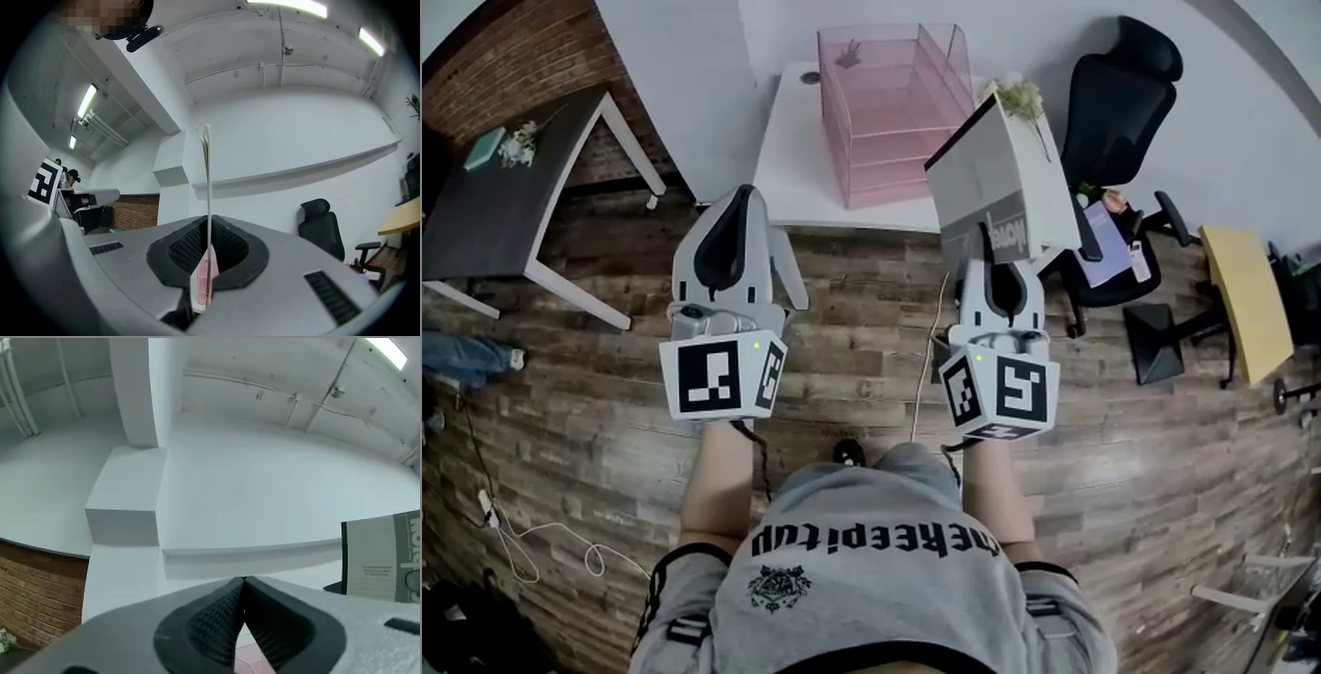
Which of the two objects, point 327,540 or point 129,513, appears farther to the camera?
point 327,540

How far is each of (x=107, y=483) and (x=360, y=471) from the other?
9.116 feet

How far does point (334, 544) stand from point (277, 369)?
2.148 m

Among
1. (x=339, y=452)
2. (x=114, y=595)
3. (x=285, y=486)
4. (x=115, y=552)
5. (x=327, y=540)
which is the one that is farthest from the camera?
(x=339, y=452)

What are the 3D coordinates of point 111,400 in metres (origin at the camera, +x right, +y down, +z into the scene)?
(-1.310, -1.308, 1.677)

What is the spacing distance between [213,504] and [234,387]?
1.458 metres

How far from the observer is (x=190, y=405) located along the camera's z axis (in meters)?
1.784

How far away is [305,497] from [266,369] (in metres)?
1.678

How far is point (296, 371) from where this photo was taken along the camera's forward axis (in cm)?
143.8

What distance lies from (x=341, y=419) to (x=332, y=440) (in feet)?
1.172

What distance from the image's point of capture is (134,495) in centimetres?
87.8

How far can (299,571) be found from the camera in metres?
1.016

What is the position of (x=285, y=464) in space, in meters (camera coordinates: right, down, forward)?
(0.743, -0.410, 1.423)

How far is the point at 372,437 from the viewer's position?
1.758 meters

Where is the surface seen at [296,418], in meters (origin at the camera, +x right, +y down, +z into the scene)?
(1.162, -1.226, 1.778)

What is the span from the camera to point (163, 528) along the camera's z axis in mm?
962

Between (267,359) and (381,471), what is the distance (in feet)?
8.383

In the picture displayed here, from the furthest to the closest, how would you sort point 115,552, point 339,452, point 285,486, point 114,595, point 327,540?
point 339,452 → point 285,486 → point 327,540 → point 115,552 → point 114,595

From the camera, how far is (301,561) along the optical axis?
41.69 inches

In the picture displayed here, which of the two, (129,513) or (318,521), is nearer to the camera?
(129,513)

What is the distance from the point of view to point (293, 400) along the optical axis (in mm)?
1527

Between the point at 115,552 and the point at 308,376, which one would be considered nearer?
the point at 115,552

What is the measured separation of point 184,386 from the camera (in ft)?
5.187
